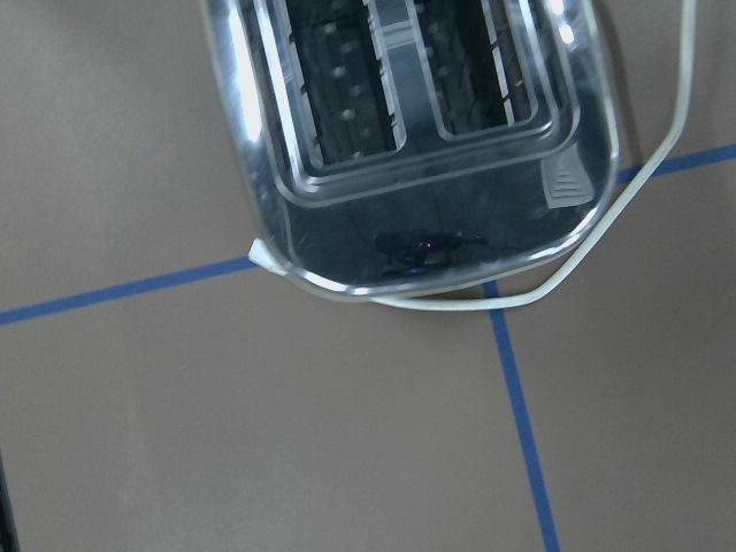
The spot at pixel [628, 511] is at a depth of 383 millimeters.
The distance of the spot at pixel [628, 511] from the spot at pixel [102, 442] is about 399 millimeters.
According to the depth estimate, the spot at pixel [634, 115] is 386 millimeters from the camera.
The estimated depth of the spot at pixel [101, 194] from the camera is 422 millimeters.
